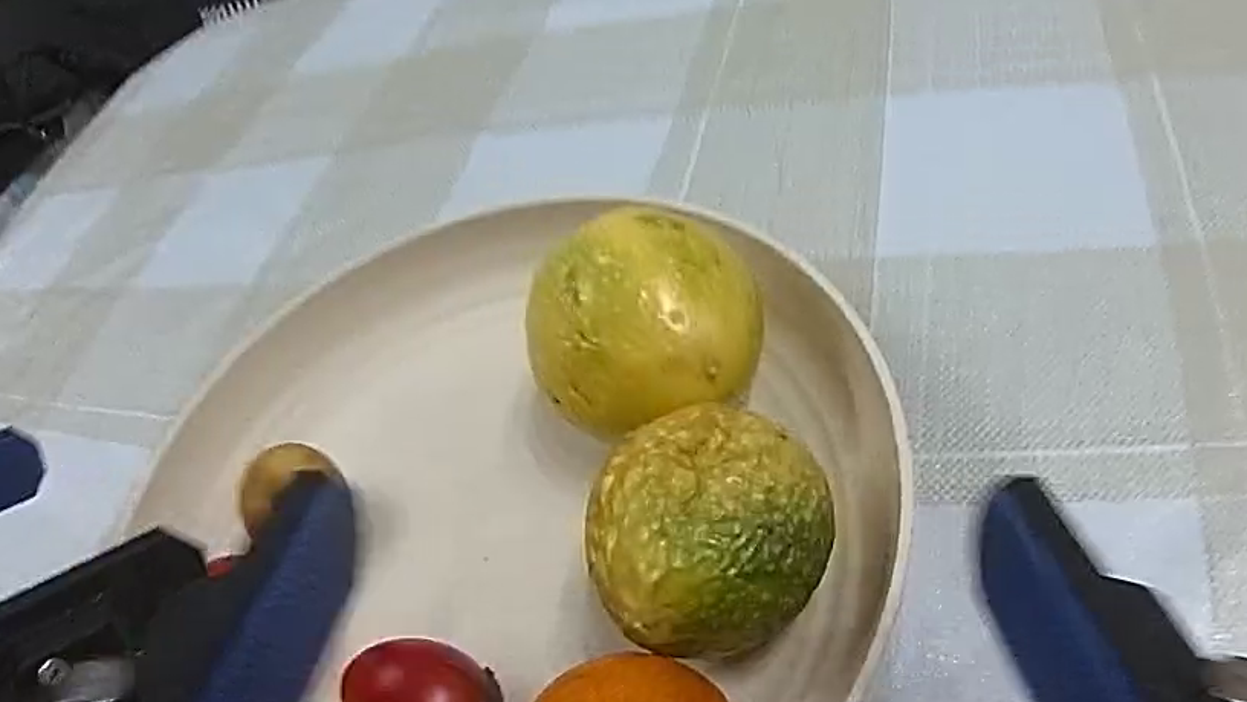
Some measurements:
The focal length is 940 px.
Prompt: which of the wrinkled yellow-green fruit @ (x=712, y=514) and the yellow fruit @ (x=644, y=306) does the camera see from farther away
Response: the yellow fruit

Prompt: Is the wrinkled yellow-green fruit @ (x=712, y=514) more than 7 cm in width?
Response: no

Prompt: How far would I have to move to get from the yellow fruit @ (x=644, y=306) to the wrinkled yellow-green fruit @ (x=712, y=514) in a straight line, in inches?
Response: approx. 2.0 in

